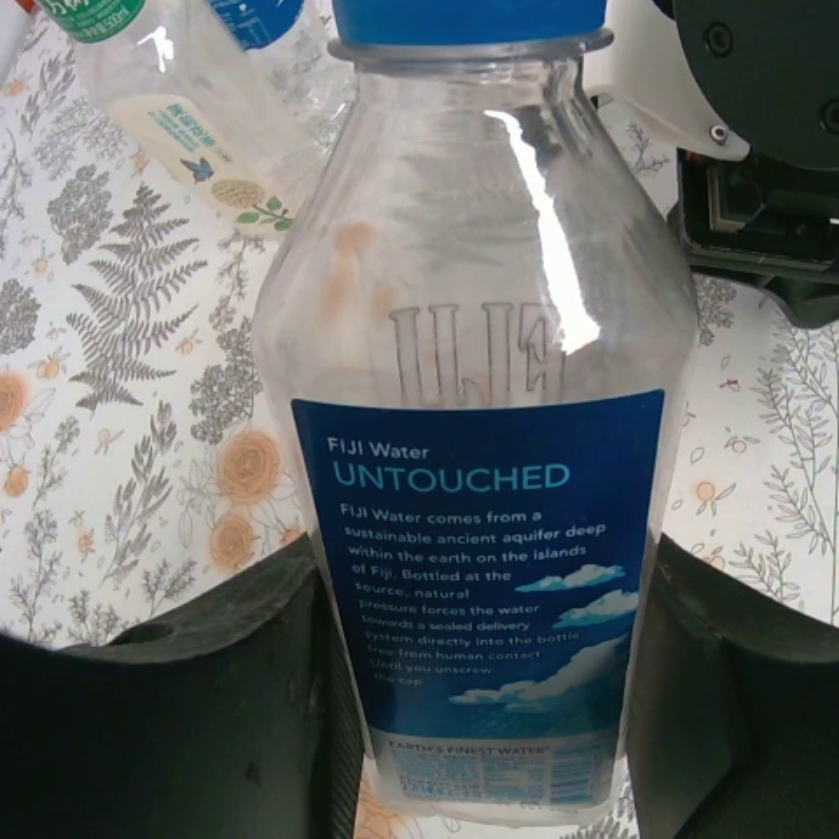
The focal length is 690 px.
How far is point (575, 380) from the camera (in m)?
0.071
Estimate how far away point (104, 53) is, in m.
0.289
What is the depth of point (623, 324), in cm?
7.3
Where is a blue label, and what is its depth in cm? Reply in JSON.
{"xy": [486, 532], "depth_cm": 7.8}
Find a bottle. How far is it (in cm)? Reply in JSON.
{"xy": [476, 332], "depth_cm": 7.0}
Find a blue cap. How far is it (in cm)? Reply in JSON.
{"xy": [530, 27], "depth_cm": 6.7}
